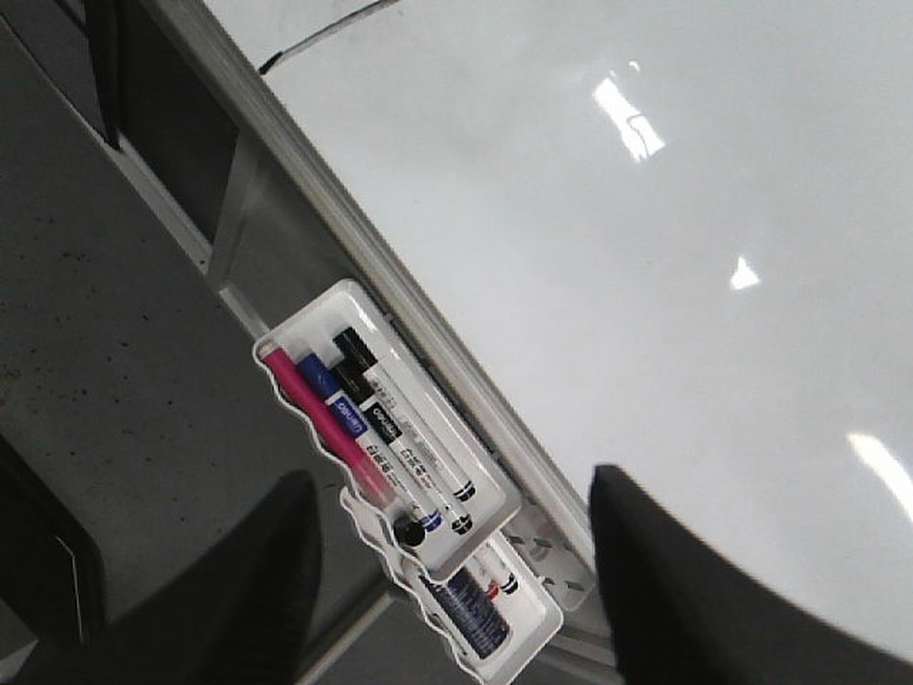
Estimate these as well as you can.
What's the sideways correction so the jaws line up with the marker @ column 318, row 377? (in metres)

left 0.090

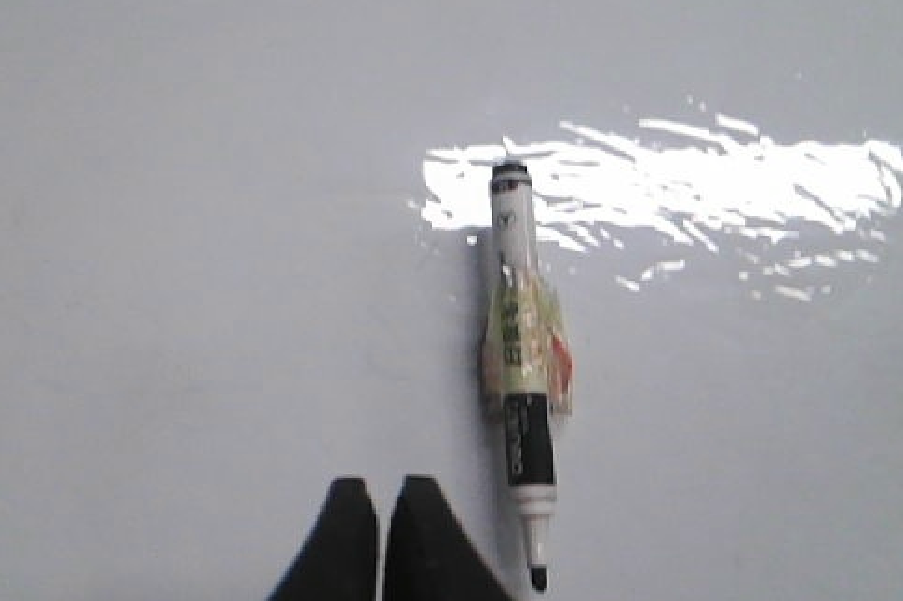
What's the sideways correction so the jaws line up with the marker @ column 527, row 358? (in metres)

right 0.049

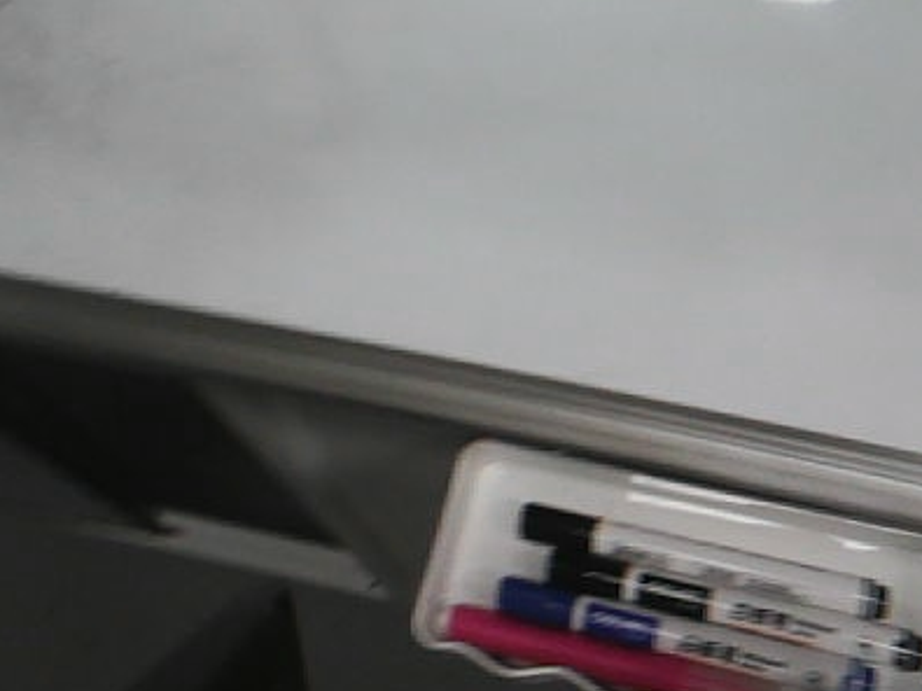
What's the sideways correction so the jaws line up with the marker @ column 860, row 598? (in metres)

right 0.091

